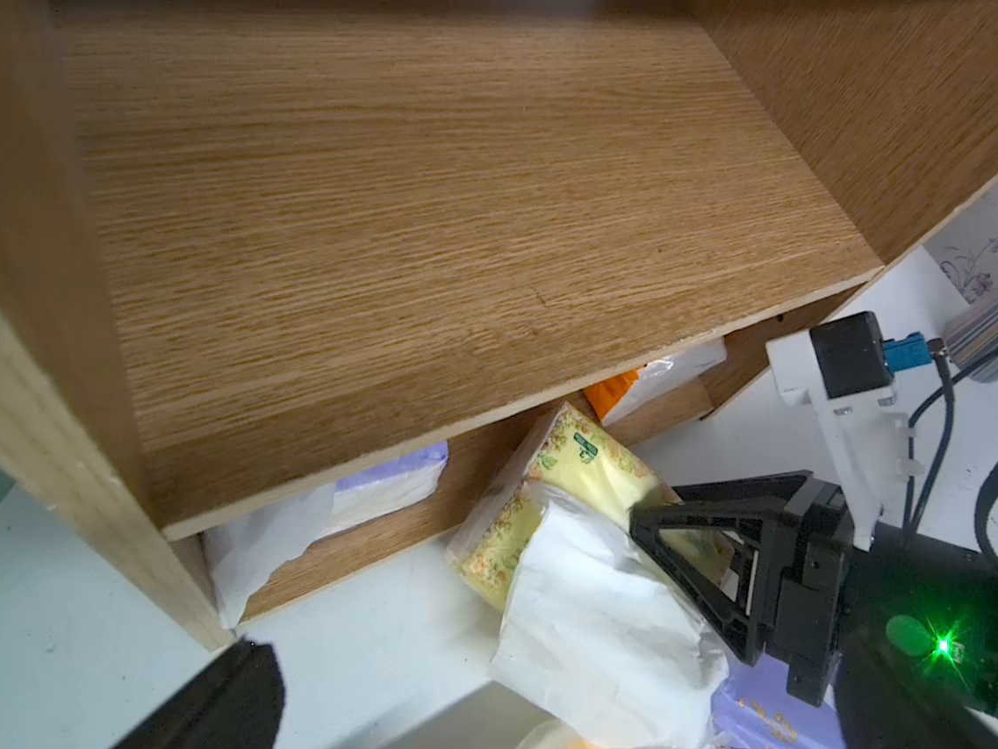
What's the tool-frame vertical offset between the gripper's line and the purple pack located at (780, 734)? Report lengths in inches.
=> Down by 7.8 inches
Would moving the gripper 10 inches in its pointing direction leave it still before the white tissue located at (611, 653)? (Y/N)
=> N
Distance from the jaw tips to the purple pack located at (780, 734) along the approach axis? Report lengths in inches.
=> 4.2 inches
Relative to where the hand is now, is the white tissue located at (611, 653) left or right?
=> Right
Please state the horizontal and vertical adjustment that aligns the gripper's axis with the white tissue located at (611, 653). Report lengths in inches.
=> Right by 0.9 inches, down by 6.1 inches
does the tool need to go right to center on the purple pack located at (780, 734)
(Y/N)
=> Y
